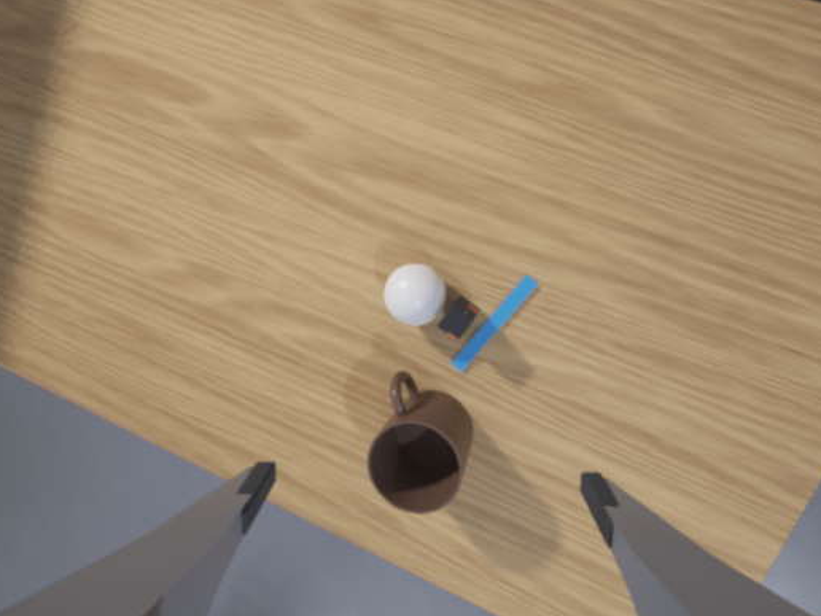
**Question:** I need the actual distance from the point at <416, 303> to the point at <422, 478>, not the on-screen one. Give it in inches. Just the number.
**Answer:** 7

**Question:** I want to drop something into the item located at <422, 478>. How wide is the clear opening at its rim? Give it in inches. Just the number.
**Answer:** 3

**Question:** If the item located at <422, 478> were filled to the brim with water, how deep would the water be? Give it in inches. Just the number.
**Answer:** 3

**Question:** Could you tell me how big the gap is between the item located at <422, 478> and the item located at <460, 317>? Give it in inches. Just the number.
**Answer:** 2

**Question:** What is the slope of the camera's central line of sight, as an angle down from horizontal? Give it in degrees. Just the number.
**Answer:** 73

